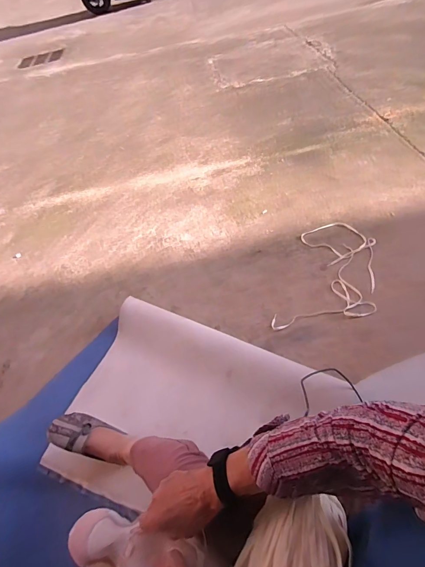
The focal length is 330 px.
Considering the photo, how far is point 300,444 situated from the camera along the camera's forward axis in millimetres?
354

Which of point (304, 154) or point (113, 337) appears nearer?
point (113, 337)

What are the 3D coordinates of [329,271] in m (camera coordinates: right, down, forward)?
(0.430, -0.044, 1.197)

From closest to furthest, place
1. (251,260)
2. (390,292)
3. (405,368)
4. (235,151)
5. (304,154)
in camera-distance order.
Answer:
(405,368), (390,292), (251,260), (304,154), (235,151)

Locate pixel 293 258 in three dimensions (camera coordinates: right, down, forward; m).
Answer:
(0.321, -0.100, 1.293)

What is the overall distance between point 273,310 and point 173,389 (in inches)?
16.41

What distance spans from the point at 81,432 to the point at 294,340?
0.65 metres

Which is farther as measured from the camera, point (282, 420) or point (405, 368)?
point (405, 368)

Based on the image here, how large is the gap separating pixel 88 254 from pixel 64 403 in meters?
0.72

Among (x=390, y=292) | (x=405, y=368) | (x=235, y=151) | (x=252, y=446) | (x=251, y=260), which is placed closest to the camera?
(x=252, y=446)

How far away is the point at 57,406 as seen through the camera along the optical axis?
1029 mm

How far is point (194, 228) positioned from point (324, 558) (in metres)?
1.30

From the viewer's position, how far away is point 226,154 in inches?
78.87

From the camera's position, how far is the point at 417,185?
1.52 meters

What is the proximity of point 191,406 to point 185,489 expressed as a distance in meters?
0.55

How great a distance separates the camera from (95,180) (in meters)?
2.03

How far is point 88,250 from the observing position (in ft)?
5.15

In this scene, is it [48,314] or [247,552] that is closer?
[247,552]

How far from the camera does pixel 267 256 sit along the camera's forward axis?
4.341 ft

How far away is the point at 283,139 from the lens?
205.0 cm

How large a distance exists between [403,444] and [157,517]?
31.9 centimetres

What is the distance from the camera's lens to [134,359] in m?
1.12

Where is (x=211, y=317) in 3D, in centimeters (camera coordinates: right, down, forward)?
(-0.3, 11.8, 115.9)
